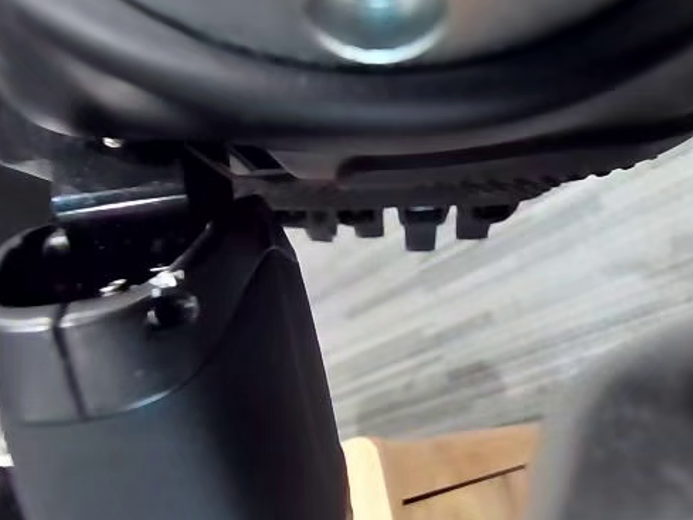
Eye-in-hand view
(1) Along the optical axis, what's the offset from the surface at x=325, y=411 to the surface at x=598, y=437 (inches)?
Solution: -1.5 inches
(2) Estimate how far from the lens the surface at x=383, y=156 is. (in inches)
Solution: 2.6 inches
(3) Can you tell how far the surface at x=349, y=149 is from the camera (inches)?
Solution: 2.5 inches
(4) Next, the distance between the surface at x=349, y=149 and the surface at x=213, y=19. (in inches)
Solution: 0.9 inches
